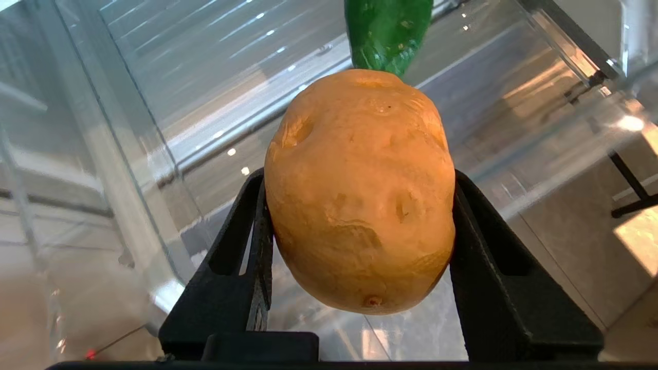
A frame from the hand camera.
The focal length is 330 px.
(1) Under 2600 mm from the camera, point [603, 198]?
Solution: Yes.
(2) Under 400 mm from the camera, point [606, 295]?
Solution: No.
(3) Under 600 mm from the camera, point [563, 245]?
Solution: No.
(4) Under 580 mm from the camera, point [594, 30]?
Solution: Yes.
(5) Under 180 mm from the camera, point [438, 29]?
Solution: No.
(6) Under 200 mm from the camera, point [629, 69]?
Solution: No.
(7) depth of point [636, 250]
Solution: ~1034 mm.
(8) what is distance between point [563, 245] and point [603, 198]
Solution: ~214 mm.
